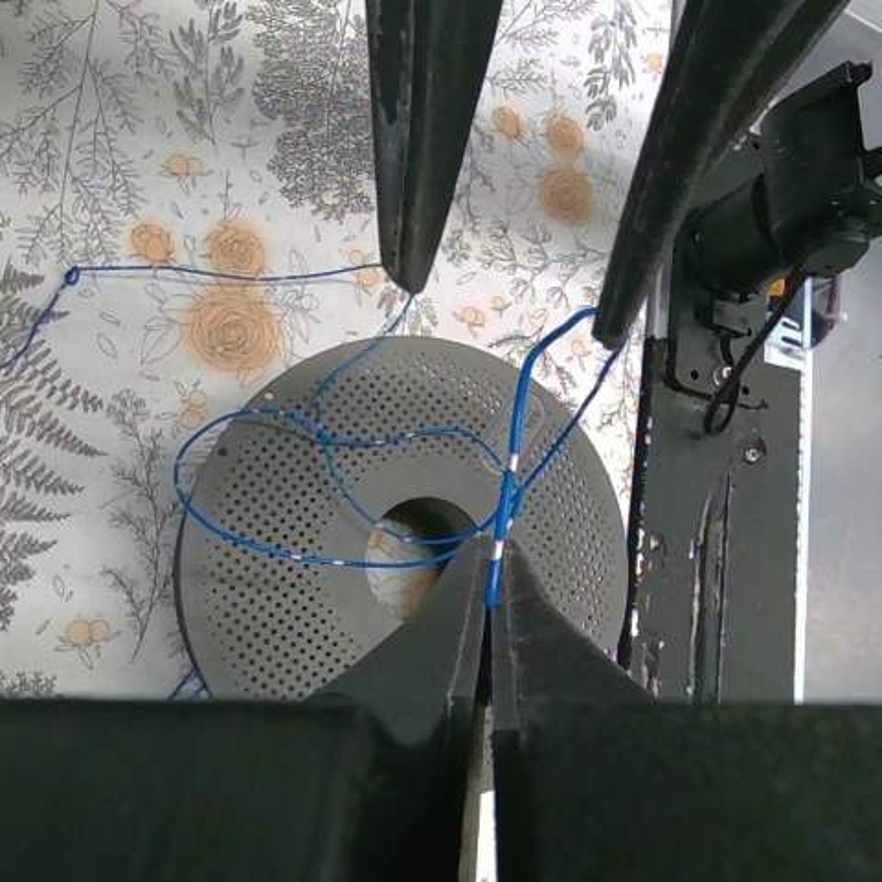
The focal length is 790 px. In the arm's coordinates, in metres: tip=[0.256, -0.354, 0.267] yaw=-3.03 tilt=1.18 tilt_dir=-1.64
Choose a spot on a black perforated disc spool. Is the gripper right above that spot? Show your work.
Black perforated disc spool: at (285, 620)
Spot straight below the gripper: (307, 611)
Offset right in the image ~ -0.009 m
Offset up in the image ~ -0.004 m
Image right, in the arm's axes = (cos(yaw), sin(yaw)) = (cos(-3.03), sin(-3.03)) = (-0.994, -0.111)
Image up, in the arm's axes = (-sin(yaw), cos(yaw)) = (0.111, -0.994)
Move = offset right * image right + offset up * image up = -0.009 * (-0.994, -0.111) + (-0.004) * (0.111, -0.994) = (0.009, 0.005) m
New position = tip + move = (0.256, -0.354) + (0.009, 0.005) = (0.265, -0.349) m
Length of the move = sqrt(0.009**2 + 0.005**2) = 0.010 m
Lined up (within 0.02 m)? 0.010 < 0.02, so yes
